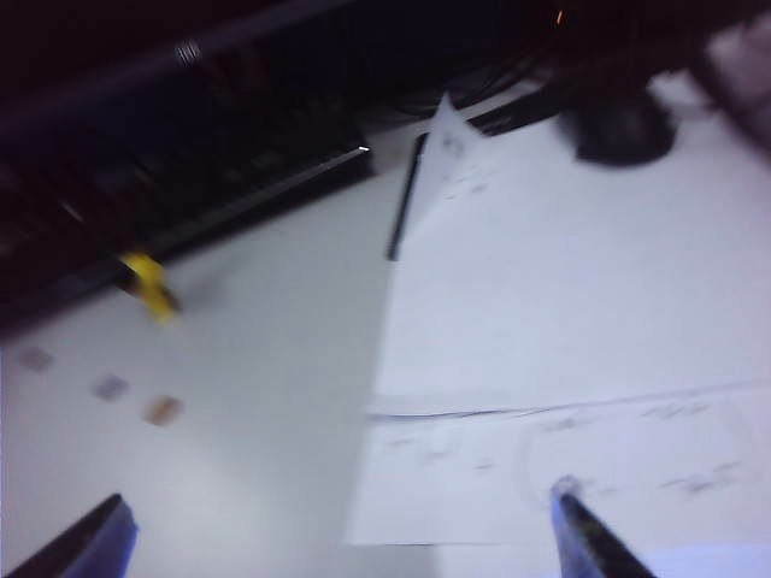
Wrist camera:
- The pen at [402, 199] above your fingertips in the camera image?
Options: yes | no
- yes
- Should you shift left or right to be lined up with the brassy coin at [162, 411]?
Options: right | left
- left
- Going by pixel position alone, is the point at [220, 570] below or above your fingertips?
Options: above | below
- below
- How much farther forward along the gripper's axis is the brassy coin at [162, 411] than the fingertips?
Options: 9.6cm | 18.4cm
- 18.4cm
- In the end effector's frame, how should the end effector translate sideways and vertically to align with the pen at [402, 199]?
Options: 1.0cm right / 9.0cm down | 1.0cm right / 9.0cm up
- 1.0cm right / 9.0cm down
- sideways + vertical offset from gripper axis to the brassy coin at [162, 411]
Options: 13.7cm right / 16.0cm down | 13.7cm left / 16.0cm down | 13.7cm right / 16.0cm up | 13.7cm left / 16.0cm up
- 13.7cm left / 16.0cm down
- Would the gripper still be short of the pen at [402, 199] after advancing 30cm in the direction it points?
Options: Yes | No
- Yes
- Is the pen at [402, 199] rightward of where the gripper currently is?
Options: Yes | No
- Yes
